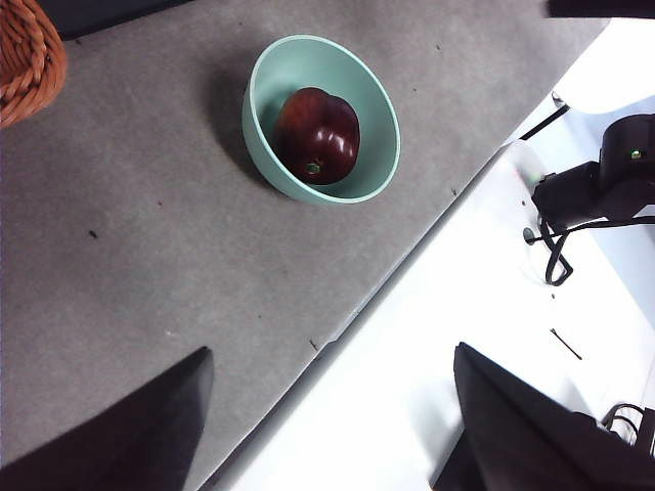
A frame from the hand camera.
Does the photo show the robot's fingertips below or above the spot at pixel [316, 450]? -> above
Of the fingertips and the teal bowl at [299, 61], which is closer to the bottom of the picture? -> the fingertips
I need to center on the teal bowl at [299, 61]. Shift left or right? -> left
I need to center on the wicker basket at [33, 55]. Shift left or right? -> left
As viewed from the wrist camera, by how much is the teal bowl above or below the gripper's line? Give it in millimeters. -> up by 78
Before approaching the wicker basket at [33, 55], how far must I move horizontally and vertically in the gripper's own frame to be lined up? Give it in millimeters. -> left by 140; up by 78
